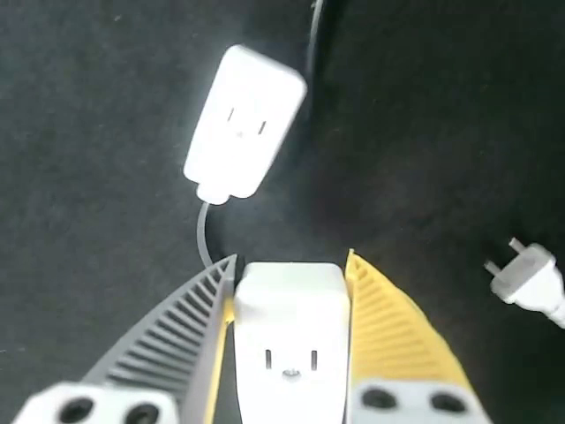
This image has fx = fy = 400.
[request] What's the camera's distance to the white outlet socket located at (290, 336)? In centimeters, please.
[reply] around 10.8 cm
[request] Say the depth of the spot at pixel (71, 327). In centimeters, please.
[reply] around 19.7 cm
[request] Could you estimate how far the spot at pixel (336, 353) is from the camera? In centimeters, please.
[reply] around 11.0 cm
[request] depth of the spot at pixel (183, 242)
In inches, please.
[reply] around 7.0 in
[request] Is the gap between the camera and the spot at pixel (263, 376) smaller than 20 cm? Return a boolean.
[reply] true
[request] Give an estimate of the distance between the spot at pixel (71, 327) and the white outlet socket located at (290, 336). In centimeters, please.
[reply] around 13.8 cm
